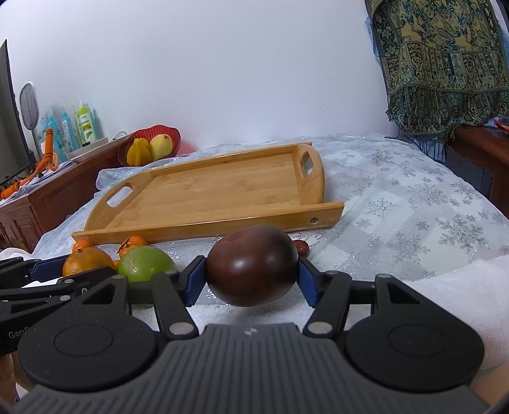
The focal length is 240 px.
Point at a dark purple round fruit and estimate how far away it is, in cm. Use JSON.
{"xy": [253, 265], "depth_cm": 11.8}
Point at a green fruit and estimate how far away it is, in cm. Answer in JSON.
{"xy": [142, 262], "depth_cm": 17.6}
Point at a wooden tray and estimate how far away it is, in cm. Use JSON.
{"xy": [214, 196], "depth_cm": 34.5}
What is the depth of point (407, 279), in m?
0.16
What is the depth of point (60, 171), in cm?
51.4
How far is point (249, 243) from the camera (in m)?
0.13
